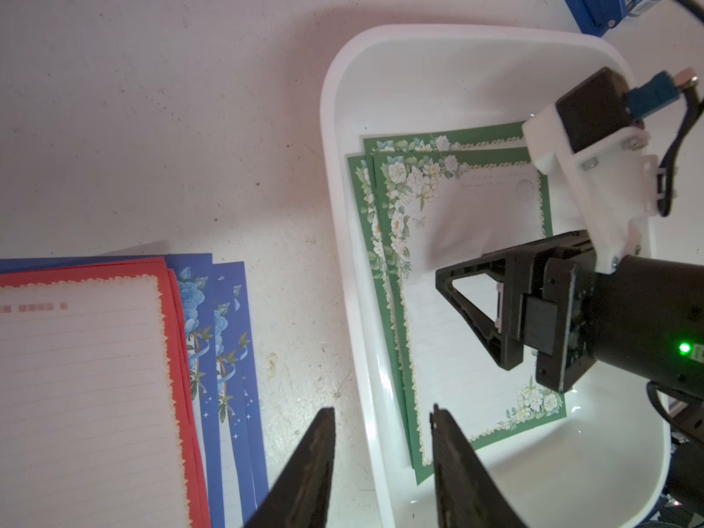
Depth of the spot at pixel <310, 260> from the viewer, in metres?
0.227
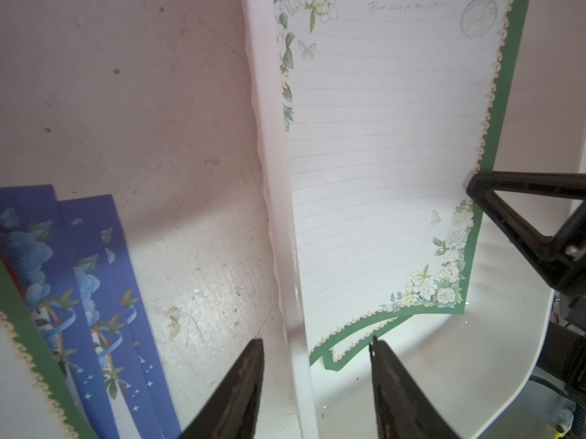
Depth of the spot at pixel <184, 326> from the viewer, in metres?
0.154
